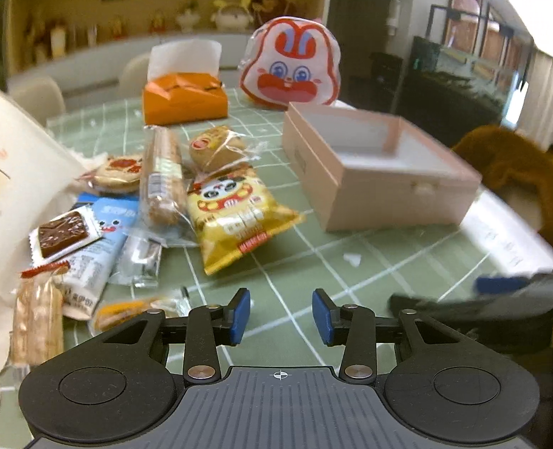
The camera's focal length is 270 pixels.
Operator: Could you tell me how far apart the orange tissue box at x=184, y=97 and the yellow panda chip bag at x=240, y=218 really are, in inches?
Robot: Roughly 12.6 in.
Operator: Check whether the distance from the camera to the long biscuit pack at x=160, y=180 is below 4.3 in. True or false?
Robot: False.
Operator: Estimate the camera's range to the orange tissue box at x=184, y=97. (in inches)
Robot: Maybe 15.8 in.
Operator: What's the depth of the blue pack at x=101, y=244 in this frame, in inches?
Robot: Roughly 7.2 in from the viewpoint.
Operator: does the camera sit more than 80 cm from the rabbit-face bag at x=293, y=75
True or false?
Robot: False.
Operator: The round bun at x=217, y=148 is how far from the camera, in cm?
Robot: Approximately 26.0 cm.
